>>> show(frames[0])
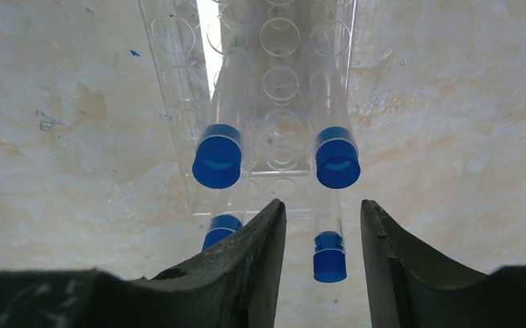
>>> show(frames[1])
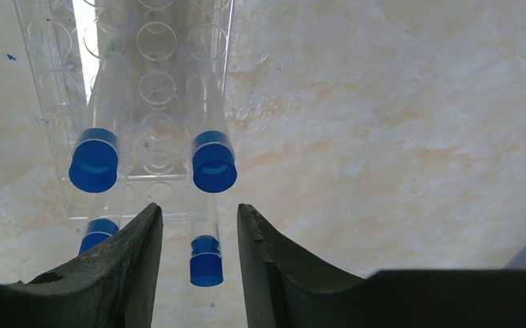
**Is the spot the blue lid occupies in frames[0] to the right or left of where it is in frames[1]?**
Right

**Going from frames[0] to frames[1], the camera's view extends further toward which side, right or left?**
Right

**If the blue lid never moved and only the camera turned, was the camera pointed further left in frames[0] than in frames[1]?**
Yes

